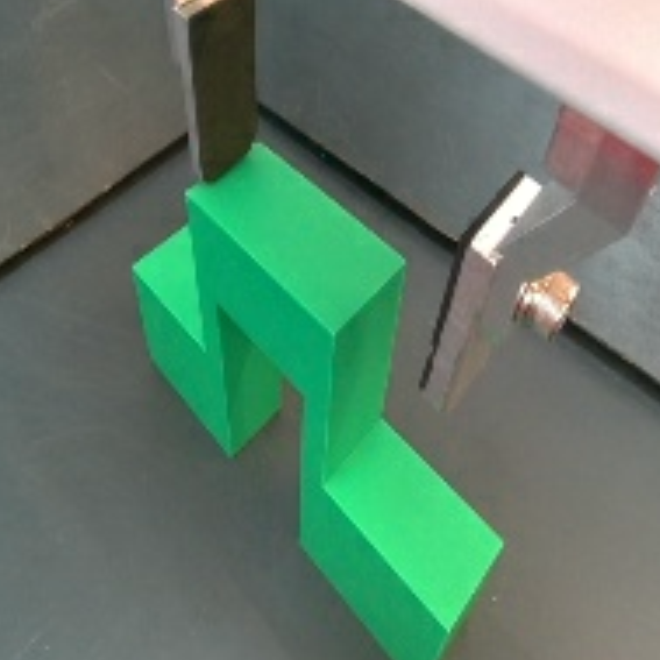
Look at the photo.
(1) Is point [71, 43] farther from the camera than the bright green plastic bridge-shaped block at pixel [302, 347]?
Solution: yes
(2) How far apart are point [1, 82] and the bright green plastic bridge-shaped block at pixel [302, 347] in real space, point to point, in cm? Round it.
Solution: 23 cm
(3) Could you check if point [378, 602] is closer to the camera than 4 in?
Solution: no
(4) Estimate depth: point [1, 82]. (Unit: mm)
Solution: 278 mm
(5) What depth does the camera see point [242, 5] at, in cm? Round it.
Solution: 16 cm
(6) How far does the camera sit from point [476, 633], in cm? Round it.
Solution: 20 cm
